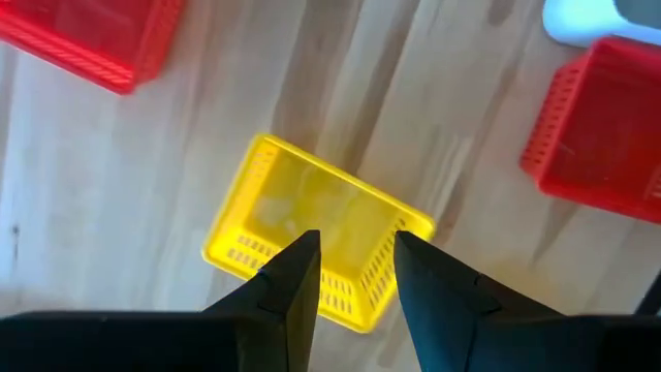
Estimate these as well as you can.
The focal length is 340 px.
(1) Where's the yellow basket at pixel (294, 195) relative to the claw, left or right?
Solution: Left
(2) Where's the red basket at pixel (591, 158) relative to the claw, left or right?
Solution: Right
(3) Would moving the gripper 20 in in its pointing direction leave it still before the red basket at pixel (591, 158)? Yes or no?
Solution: No
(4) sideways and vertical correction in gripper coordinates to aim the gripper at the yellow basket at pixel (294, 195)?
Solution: Left by 0.046 m / down by 0.057 m
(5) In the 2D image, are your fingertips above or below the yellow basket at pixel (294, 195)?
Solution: Below
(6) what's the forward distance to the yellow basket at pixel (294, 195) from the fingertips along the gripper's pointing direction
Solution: 0.193 m
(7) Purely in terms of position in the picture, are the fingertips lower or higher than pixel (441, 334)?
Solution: Higher
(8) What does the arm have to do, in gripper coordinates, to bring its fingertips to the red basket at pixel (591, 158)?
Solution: Right by 0.223 m / down by 0.021 m / forward by 0.196 m
